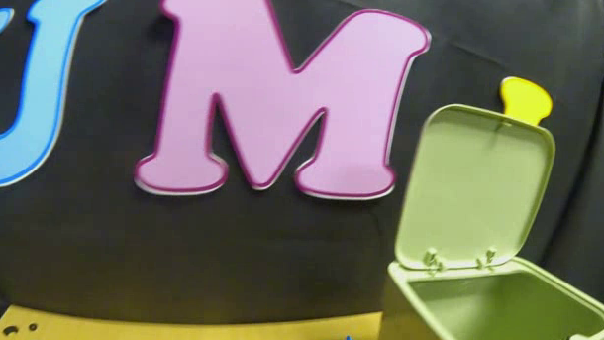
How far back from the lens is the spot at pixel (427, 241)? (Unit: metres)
0.322

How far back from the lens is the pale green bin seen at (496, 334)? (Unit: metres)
0.352

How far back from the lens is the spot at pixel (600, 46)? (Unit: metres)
0.520

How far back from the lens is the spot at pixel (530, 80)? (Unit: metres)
0.477

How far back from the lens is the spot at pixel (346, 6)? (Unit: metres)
0.380

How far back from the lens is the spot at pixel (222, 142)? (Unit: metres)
0.393

